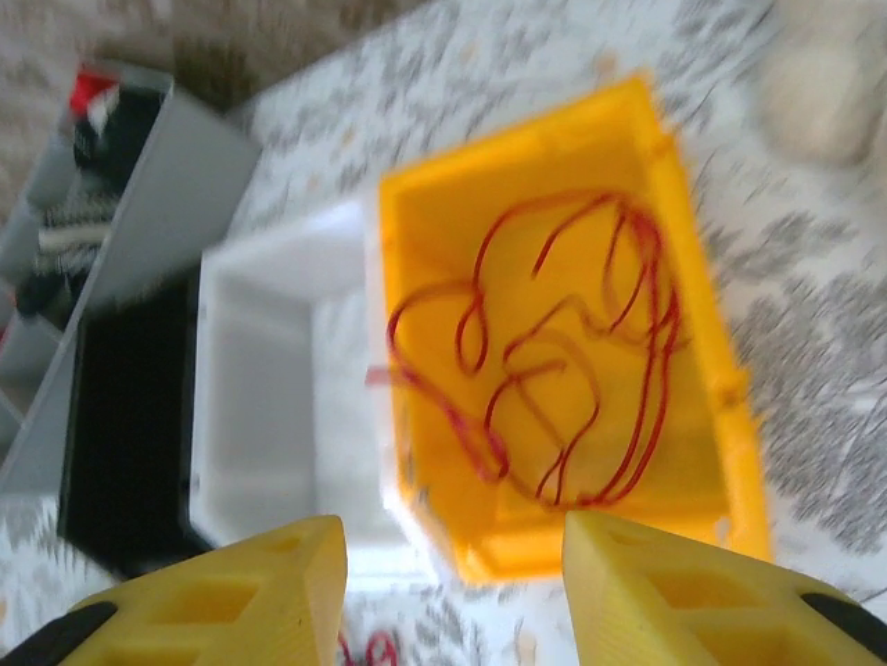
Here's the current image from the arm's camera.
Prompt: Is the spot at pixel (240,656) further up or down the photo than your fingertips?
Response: Down

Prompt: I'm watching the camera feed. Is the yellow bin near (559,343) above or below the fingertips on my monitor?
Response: Above

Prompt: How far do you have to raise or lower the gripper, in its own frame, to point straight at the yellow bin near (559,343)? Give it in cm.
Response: 4.7 down

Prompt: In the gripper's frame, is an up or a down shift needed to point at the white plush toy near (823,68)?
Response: up

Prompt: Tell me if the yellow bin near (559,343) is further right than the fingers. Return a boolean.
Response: True

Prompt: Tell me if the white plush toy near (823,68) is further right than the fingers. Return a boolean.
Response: True

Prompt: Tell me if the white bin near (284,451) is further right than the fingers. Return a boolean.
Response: False

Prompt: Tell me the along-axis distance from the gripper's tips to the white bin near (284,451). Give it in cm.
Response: 18.3

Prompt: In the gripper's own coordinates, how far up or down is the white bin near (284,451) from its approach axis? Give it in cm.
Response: 12.1 down

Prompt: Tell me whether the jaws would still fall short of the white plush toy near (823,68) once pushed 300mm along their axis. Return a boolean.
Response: False

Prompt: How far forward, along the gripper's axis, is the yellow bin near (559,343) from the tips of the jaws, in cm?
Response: 17.1

